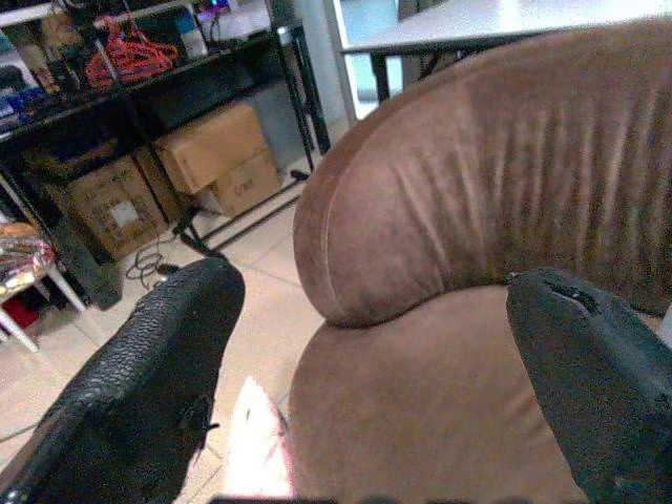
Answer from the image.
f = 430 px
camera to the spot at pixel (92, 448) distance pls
About 128mm.
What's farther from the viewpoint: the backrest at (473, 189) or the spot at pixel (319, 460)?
The backrest at (473, 189).
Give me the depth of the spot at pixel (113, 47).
About 1382mm.
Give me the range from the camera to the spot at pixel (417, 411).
About 551mm.
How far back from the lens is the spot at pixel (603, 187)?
About 599mm.
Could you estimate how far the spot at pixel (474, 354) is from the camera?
About 612mm.
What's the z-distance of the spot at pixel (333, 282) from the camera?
About 669mm.
